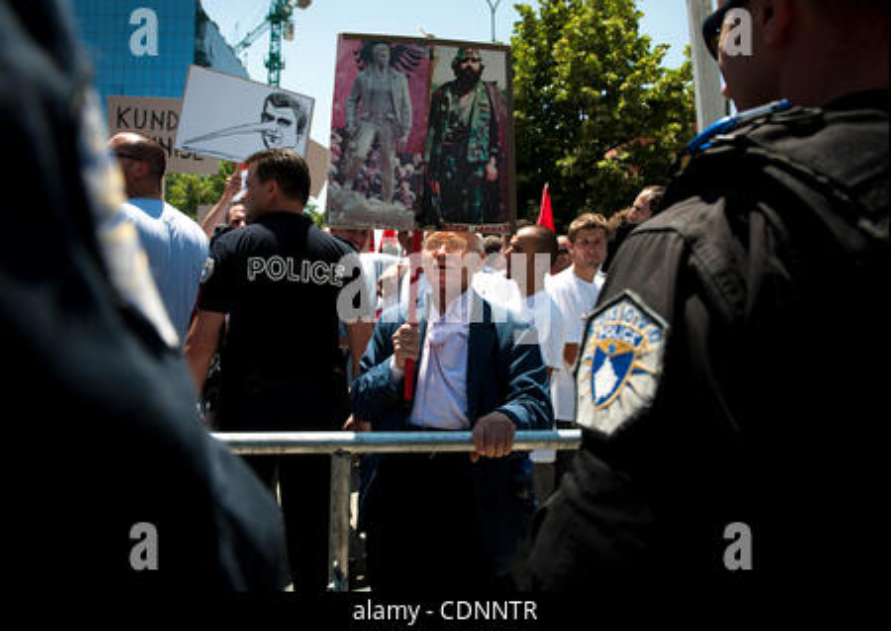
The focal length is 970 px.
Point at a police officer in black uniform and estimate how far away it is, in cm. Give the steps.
Pixel: (282, 339)
Endpoints: (266, 153), (301, 588)
Size in pixels = sqrt((301 - 266)**2 + (588 - 153)**2) = 436 px
True size ~ 150.8 cm
Distance = focal length * true size / size in pixels = 970 * 150.8 / 436 = 335.5 cm
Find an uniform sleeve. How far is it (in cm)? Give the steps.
Pixel: (218, 277)
Endpoints: (214, 309), (226, 234)
Size in pixels = sqrt((226 - 214)**2 + (309 - 234)**2) = 76 px
True size ~ 26.4 cm
Distance = focal length * true size / size in pixels = 970 * 26.4 / 76 = 336.9 cm
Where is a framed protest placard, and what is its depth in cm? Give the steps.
Pixel: (422, 135)
Endpoints: (396, 38), (446, 228)
Size in pixels = sqrt((446 - 396)**2 + (228 - 38)**2) = 196 px
True size ~ 72.9 cm
Distance = focal length * true size / size in pixels = 970 * 72.9 / 196 = 360.8 cm
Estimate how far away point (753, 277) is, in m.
1.646
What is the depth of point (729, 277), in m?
1.665
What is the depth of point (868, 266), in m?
1.608
